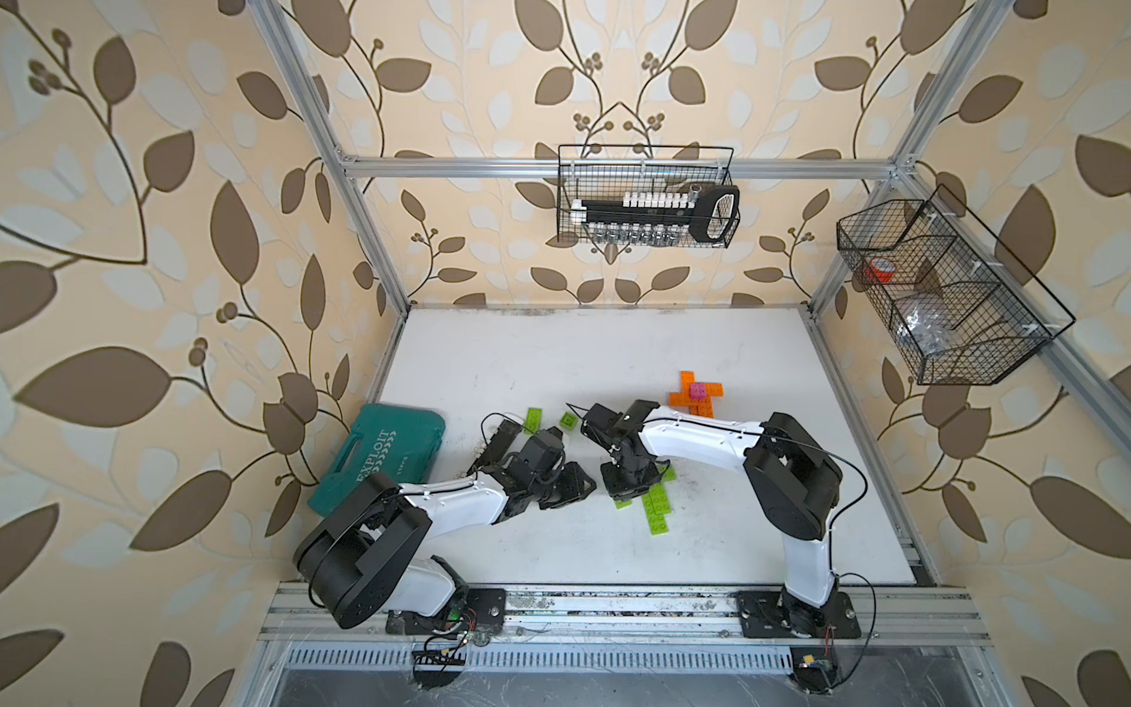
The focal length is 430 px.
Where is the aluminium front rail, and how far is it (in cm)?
(325, 614), 76.4 cm
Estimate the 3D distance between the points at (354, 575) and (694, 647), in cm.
57.6
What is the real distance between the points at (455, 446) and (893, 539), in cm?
90.5
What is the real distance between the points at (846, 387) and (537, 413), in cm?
78.9
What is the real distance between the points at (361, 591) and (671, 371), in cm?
81.9
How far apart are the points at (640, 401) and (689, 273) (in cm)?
59.6
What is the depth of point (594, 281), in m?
1.191
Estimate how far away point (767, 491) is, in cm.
49.6
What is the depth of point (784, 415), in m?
0.533
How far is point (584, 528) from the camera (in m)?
0.856
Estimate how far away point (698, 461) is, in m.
0.594
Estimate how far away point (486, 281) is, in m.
1.196
